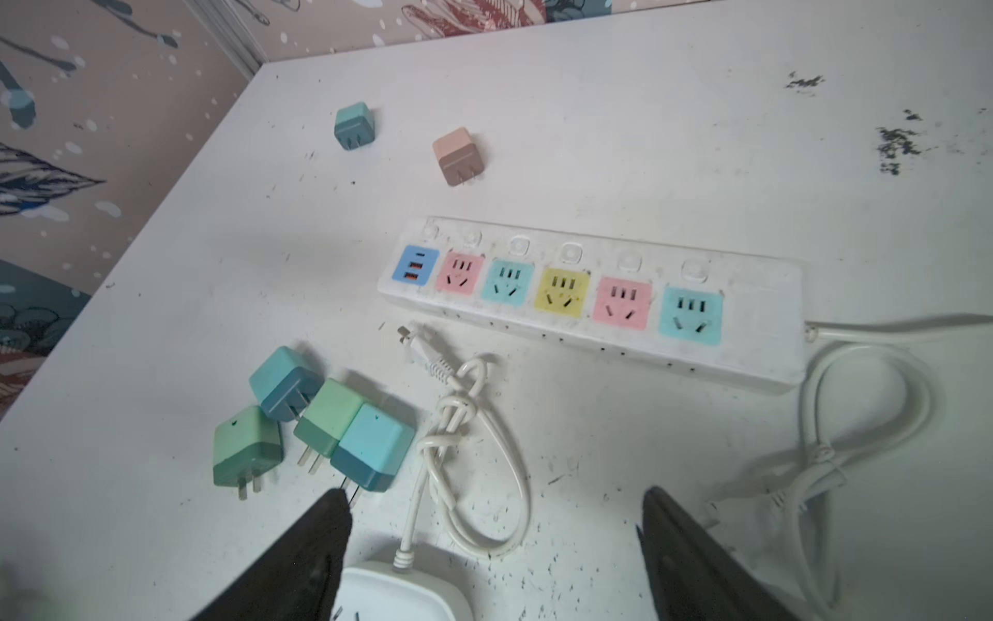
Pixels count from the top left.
**Tell me the name of whichever is farther from the gripper's fingertips, the green cube plug at (246, 436) or the power strip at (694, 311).**
the green cube plug

**closer to the fingertips — the blue cube plug at (284, 382) or the teal plug at (367, 458)?**
the teal plug

